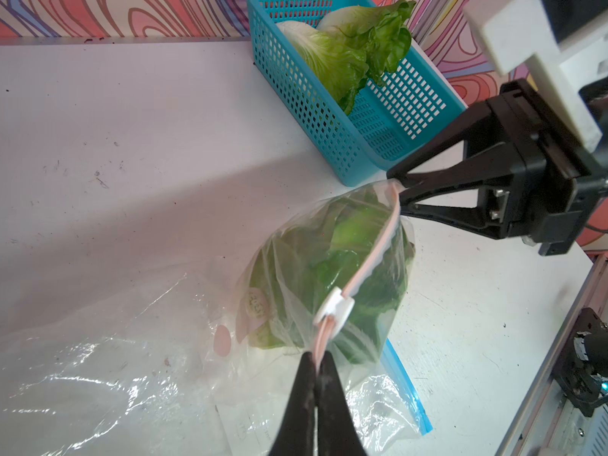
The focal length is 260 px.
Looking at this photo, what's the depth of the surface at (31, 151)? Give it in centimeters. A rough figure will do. 28 centimeters
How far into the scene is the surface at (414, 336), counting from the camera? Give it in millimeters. 340 millimeters
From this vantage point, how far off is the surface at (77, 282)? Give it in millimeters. 251 millimeters
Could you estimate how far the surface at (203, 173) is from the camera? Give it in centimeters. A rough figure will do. 34 centimeters
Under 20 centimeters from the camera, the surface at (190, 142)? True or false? False
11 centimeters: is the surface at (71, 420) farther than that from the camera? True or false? True
